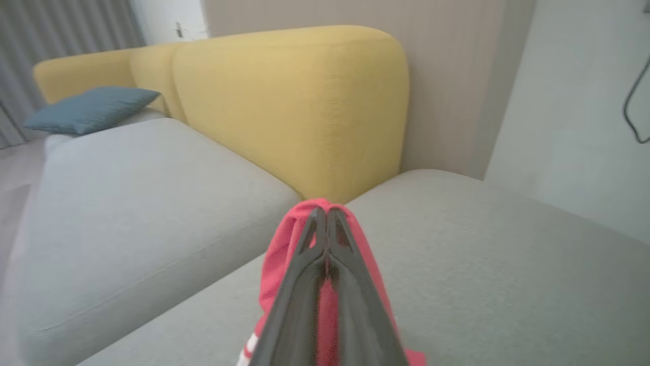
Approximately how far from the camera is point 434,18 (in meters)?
0.565

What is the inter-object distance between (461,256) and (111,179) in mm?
842

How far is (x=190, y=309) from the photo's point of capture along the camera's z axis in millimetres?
326

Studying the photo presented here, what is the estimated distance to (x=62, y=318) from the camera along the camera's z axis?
13.78 inches

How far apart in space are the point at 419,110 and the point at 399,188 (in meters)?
0.267

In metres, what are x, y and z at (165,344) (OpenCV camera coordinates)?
(-0.187, 0.176, 0.281)

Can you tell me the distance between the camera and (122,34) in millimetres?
2546

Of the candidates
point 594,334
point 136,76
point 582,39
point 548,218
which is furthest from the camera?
point 136,76

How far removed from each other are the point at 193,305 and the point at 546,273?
0.488m

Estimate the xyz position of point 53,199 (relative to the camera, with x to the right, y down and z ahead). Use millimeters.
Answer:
(-700, 13, 603)

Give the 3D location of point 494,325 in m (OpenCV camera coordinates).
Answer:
(0.191, 0.148, 0.271)

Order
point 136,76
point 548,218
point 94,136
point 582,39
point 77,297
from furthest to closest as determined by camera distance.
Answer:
point 136,76 → point 94,136 → point 582,39 → point 548,218 → point 77,297

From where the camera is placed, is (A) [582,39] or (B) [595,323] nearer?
(B) [595,323]

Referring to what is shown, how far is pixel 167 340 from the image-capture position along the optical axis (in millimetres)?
286

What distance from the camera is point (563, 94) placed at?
2.040ft

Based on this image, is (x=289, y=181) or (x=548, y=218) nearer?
(x=548, y=218)

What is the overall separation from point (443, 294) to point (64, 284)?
583 mm

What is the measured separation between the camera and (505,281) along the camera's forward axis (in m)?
0.321

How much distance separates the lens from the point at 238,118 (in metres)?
0.798

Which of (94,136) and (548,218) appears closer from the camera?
(548,218)

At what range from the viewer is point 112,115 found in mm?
1172

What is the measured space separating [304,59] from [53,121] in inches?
53.39

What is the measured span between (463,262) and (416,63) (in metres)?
0.524
